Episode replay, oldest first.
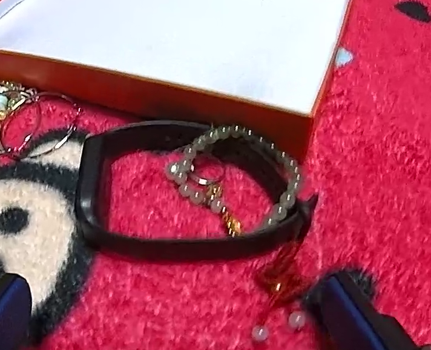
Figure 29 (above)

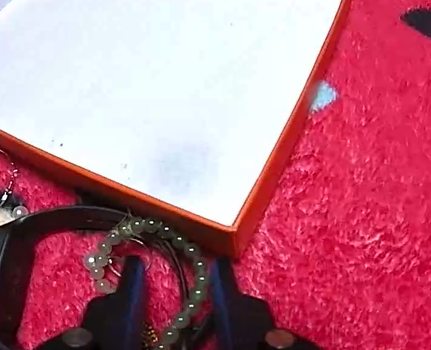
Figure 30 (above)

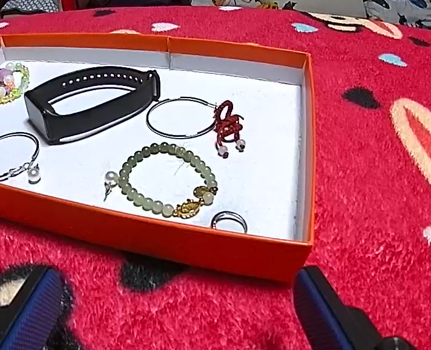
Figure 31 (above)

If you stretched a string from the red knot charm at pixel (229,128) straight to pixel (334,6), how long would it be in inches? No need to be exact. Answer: ~63 in.
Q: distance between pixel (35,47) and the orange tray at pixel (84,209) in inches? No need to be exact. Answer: ~10 in.
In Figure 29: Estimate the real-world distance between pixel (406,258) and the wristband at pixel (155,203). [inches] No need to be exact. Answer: ~4 in.
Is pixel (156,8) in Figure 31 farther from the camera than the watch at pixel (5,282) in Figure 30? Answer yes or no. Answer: Yes.
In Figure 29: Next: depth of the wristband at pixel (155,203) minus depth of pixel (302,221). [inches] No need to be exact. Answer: ~1 in.
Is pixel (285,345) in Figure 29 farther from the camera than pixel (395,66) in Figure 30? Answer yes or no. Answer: No.
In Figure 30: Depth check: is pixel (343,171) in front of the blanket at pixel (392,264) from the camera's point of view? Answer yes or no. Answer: No.
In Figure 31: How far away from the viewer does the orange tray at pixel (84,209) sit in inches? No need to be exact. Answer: ~6 in.
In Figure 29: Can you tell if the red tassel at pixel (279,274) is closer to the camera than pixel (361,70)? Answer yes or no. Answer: Yes.
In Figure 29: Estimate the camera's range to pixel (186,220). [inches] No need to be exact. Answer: ~6 in.
